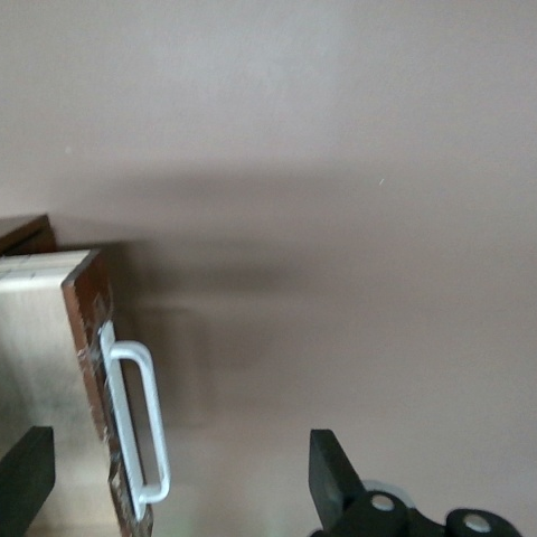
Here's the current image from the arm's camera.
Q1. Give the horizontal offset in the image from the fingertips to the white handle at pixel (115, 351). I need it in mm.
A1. 67 to the left

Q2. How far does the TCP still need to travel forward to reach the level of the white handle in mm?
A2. 200

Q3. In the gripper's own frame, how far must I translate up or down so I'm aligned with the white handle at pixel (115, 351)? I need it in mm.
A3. 46 down

